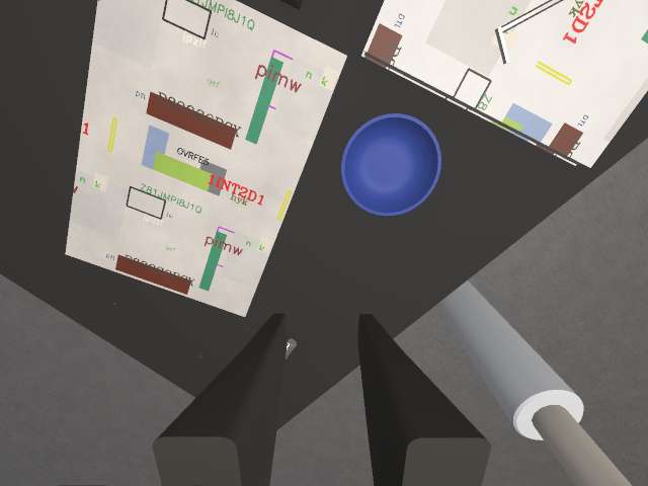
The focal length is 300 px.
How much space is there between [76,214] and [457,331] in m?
0.603

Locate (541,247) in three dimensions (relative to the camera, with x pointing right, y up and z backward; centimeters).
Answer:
(72.4, -1.5, -99.1)

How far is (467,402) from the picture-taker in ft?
4.048

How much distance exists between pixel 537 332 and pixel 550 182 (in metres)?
1.063

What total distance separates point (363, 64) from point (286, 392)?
15.60 inches

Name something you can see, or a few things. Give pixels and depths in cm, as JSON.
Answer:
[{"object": "bowl", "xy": [391, 164], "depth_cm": 29.3}, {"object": "book", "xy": [546, 74], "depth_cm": 25.1}, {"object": "hex key", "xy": [516, 22], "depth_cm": 23.5}]

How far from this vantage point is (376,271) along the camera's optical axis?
1.109 feet

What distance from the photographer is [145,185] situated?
0.999ft

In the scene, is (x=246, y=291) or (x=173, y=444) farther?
(x=246, y=291)

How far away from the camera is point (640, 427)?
1.281m

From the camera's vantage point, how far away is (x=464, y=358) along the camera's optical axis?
115.5 centimetres

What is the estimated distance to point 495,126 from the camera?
0.284 metres

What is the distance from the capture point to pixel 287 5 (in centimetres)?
25.1

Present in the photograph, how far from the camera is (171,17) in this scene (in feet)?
0.834

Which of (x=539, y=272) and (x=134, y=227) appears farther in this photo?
(x=539, y=272)

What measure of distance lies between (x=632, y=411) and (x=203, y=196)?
1862 mm

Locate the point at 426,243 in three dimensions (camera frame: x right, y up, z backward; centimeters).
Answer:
(11.3, -0.1, -32.6)

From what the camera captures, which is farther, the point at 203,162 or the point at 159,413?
the point at 159,413
